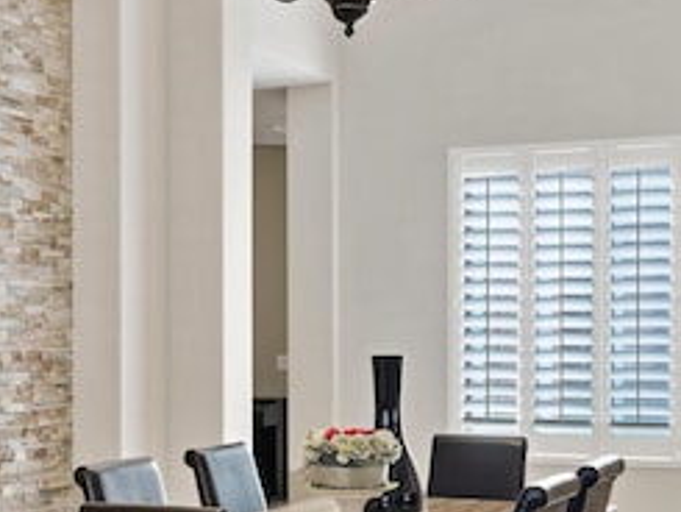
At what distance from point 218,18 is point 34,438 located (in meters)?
2.24

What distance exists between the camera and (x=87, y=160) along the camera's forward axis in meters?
6.51

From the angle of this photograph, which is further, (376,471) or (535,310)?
(535,310)

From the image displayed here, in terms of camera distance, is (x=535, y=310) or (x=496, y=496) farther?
(x=535, y=310)

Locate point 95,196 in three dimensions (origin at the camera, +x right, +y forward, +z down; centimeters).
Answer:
(-118, 648, -29)

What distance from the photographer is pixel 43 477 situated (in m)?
6.29

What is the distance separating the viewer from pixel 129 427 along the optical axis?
6.44 m

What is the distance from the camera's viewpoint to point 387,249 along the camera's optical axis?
8137 mm

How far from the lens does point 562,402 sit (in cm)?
757

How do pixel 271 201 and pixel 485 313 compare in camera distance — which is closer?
pixel 485 313

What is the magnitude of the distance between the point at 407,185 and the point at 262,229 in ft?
10.1

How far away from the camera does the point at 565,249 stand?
7593 mm

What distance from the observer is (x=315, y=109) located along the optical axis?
835 centimetres

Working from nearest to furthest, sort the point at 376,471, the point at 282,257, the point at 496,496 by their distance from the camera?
1. the point at 376,471
2. the point at 496,496
3. the point at 282,257

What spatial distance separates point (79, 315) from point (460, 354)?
2.42 metres

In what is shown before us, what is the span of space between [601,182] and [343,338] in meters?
1.87

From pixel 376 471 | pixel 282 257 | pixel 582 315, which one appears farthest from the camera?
pixel 282 257

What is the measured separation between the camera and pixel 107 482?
3691mm

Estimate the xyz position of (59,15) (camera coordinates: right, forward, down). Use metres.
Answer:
(-1.35, 6.49, -1.15)

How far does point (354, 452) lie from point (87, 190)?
3229 mm

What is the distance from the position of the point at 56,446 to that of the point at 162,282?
97 centimetres

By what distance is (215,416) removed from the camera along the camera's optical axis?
6612 millimetres

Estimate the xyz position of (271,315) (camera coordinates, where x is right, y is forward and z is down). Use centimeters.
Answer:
(-56, 1084, 49)
